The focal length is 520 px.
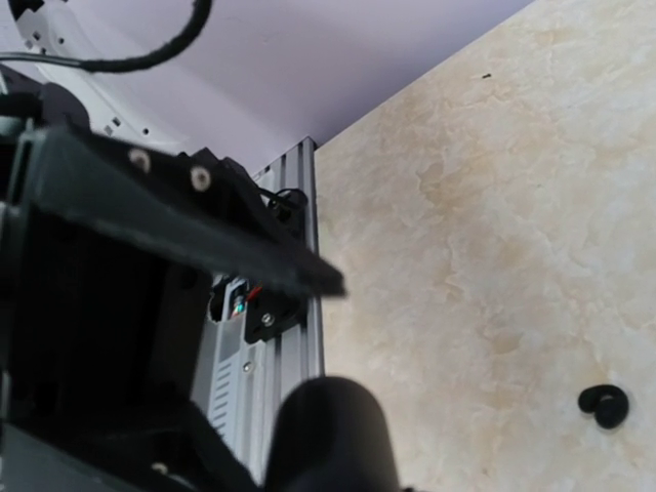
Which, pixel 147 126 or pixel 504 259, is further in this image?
pixel 147 126

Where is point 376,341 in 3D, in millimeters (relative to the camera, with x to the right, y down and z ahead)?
(40, 71, 386)

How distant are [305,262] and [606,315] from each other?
24.0 centimetres

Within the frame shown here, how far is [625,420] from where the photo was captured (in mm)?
235

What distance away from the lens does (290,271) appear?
0.332 ft

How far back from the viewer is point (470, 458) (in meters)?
0.280

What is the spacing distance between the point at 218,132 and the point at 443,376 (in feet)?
1.628

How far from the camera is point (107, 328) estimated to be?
150 millimetres

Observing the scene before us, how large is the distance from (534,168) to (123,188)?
0.347 metres

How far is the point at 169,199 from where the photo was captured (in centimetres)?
11.3

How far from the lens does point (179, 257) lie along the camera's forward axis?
0.359ft

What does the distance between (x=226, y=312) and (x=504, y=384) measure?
13.40 inches

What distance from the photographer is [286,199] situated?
584 mm

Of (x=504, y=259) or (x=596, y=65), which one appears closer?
(x=504, y=259)

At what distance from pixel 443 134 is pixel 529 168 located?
12.3 centimetres

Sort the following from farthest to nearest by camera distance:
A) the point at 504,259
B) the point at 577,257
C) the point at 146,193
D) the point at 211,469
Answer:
the point at 504,259 > the point at 577,257 > the point at 211,469 > the point at 146,193

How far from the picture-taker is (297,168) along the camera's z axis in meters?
0.662

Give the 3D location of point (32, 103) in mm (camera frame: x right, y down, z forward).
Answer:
(-143, -71, 233)

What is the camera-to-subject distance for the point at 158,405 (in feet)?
0.537

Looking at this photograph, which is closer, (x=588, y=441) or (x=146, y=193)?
(x=146, y=193)

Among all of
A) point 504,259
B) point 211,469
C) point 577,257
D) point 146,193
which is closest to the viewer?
point 146,193

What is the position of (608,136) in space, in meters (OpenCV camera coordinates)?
(0.211, -0.081, 0.353)

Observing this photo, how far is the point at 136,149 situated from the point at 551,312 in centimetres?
26.3
